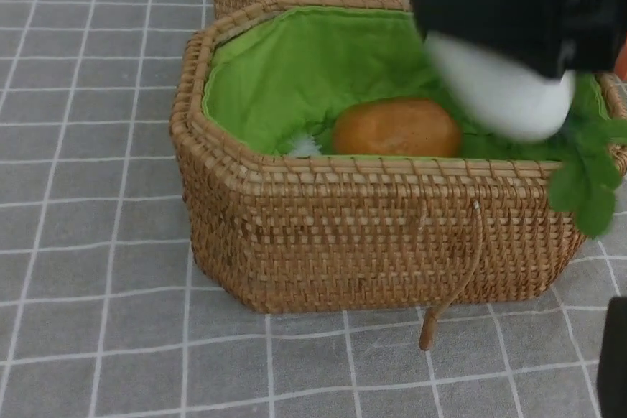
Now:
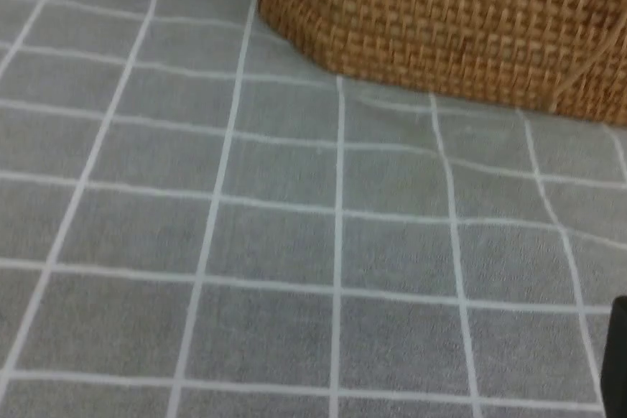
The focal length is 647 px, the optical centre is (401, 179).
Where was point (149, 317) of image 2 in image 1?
out of view
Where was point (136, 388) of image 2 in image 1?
out of view
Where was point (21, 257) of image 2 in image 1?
out of view
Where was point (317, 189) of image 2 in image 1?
out of view
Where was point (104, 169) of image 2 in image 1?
out of view
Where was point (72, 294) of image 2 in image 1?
out of view
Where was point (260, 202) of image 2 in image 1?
out of view
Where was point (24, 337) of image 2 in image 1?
out of view
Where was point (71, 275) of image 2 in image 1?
out of view
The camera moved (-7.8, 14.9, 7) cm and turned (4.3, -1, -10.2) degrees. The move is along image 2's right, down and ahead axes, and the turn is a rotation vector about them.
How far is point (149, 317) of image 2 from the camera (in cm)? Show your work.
In image 1: out of view, so can't triangulate
Depth by eye: about 21.6 cm
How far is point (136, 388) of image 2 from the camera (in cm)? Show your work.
In image 1: out of view, so can't triangulate
Depth by eye: about 19.8 cm
